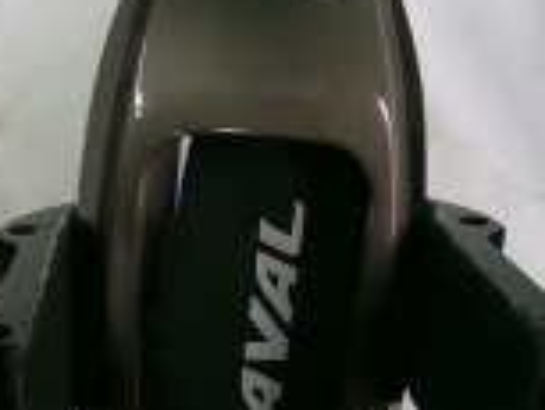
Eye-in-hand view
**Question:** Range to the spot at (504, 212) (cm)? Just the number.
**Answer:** 17.3

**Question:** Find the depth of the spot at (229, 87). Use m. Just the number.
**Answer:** 0.086

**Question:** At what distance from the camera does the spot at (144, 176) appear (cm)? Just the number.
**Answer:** 8.6

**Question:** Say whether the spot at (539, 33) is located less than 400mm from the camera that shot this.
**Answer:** yes

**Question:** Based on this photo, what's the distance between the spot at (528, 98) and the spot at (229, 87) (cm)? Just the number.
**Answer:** 11.0

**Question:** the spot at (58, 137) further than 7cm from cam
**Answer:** yes

